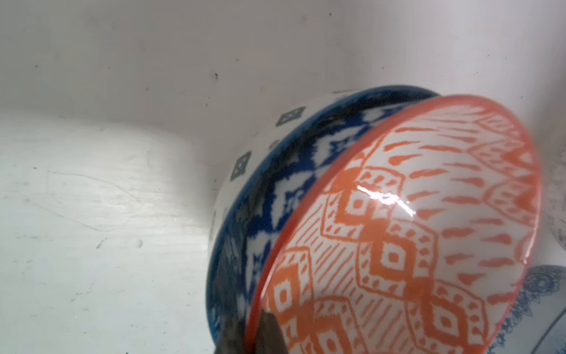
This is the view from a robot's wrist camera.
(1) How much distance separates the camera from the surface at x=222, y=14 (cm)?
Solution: 12
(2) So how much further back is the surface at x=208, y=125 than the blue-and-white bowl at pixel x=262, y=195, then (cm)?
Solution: 4
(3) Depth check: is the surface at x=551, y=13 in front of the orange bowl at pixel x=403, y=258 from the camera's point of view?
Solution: no
